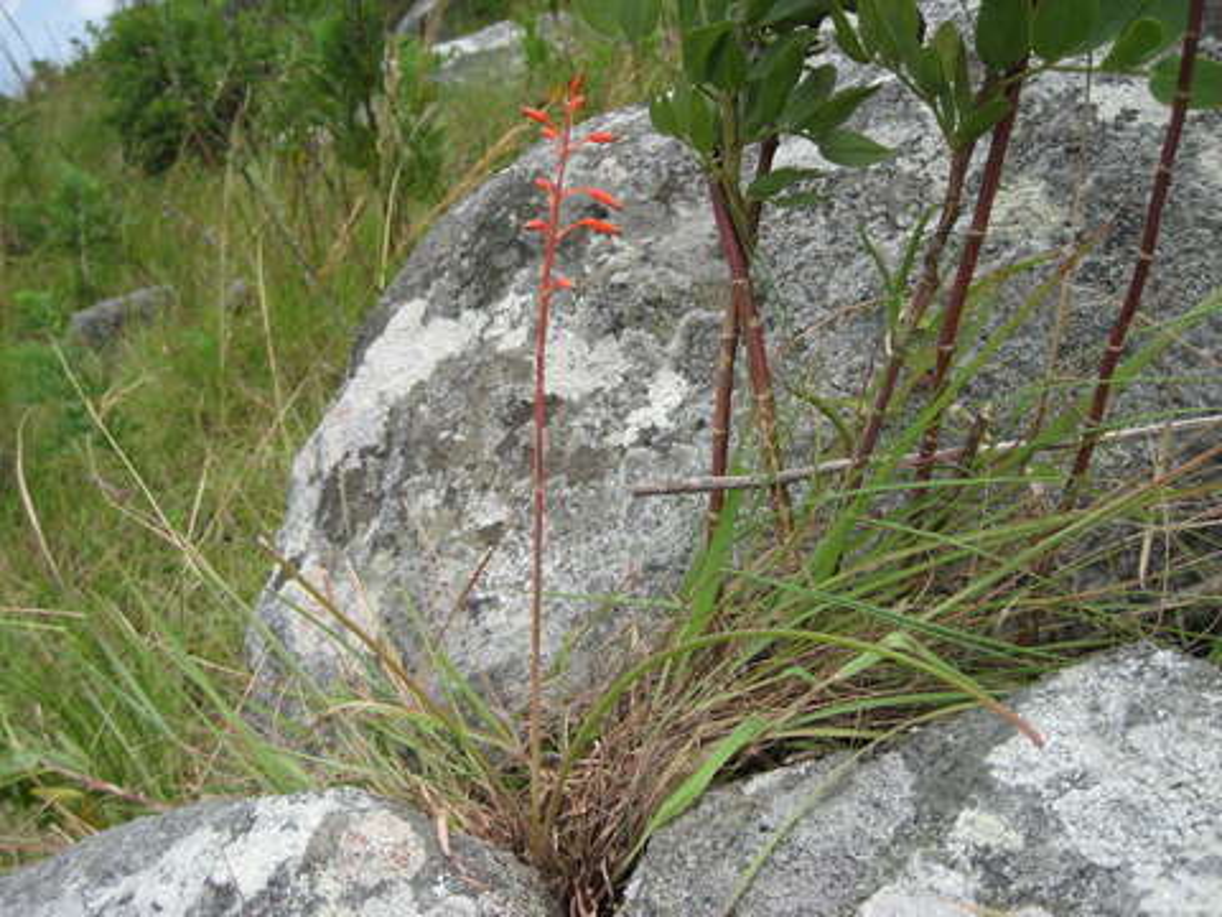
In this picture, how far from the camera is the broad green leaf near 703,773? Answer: 90.4 cm
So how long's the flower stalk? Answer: 37.7 cm
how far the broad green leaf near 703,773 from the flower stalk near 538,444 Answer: 18.8 cm
